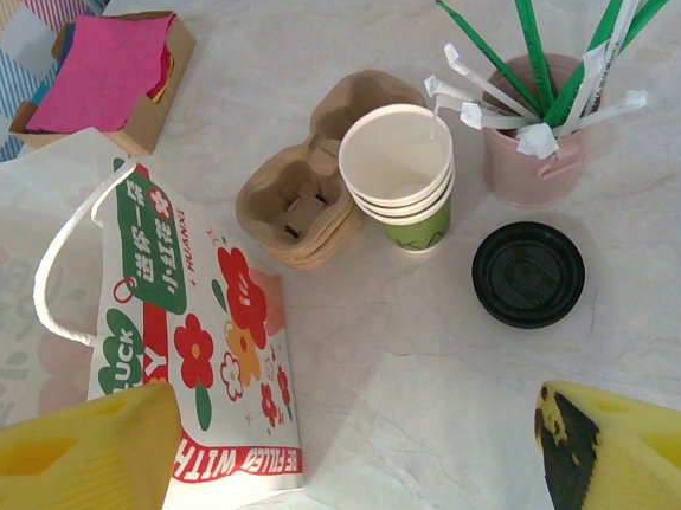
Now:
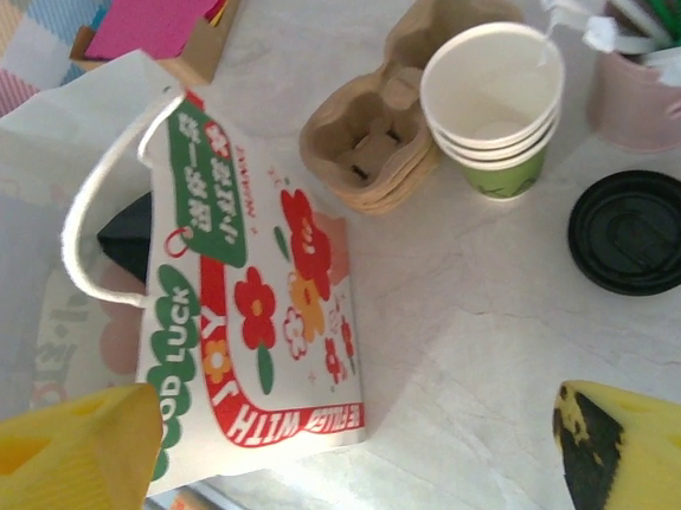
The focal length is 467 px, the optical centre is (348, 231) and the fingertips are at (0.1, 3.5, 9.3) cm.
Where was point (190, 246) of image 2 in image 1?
[134, 294]
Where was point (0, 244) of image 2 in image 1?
out of view
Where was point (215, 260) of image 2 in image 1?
[157, 306]
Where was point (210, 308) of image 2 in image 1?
[152, 348]
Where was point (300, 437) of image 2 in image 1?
[237, 476]
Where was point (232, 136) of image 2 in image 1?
[174, 200]
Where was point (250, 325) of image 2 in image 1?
[189, 366]
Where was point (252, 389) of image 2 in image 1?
[191, 425]
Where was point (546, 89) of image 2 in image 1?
[440, 156]
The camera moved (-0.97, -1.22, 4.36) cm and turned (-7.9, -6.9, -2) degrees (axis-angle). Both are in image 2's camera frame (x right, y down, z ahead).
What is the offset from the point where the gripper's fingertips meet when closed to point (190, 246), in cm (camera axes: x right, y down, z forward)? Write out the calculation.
Match in image 1: (134, 294)
Lens distortion: small
Corrected for the turn = (134, 294) rotated by (7.9, 6.9, 2) degrees = (199, 222)
Shift in y = 222 − 246 = -24 px
Pixels from centre = 222 − 231 = -9 px
Depth = (focal length × move down − pixels from centre × move ahead) / shift = (467 × (-1.22) − (-9) × 4.36) / (-24) = (-569.74 − (-39.24)) / (-24) = -530.5 / (-24) = 22.1 cm
Right of the camera = (x − centre x) × depth / focal length = (190 − 348) × 22.1 / 467 = -7.5 cm
Down from the camera = (y − centre y) × depth / focal length = (246 − 231) × 22.1 / 467 = 0.7 cm
From the fingertips = (right, down, depth) − fingertips = (-7.5, 0.7, 22.1) − (0.1, 3.5, 9.3) = (-7.6, -2.8, 12.8) cm
Between the fingers? no
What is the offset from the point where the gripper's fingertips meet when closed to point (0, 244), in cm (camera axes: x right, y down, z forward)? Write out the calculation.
Match in image 1: out of view, so can't triangulate
Estimated depth ≈ 26.2 cm
Right of the camera ≈ -19.8 cm
Down from the camera ≈ 0.7 cm
From the fingertips = (right, down, depth) − fingertips = (-19.8, 0.7, 26.2) − (0.1, 3.5, 9.3) = (-19.9, -2.8, 16.9) cm
Between the fingers? no
